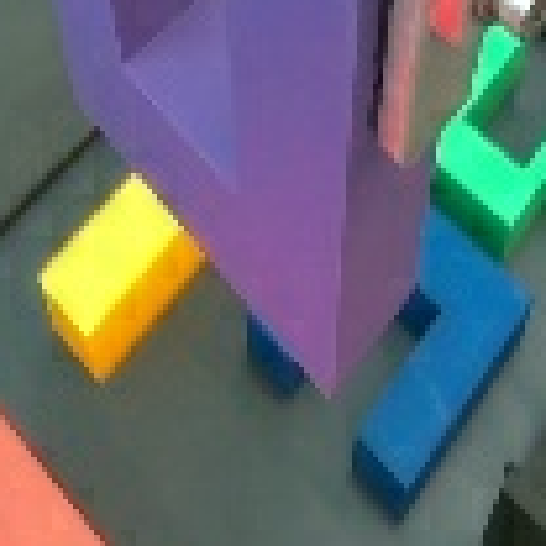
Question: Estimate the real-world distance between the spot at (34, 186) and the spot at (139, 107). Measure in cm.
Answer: The actual distance between the spot at (34, 186) and the spot at (139, 107) is close to 26.7 cm.

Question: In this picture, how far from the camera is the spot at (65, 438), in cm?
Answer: The spot at (65, 438) lies at roughly 40.6 cm from the camera.

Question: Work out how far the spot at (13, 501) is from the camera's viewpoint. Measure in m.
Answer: The z-distance from the camera to the spot at (13, 501) is 0.335 m.

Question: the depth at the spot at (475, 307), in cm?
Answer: The spot at (475, 307) lies at roughly 39.6 cm from the camera.

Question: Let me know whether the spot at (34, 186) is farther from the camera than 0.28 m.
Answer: yes

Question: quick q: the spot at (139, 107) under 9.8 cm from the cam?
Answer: no

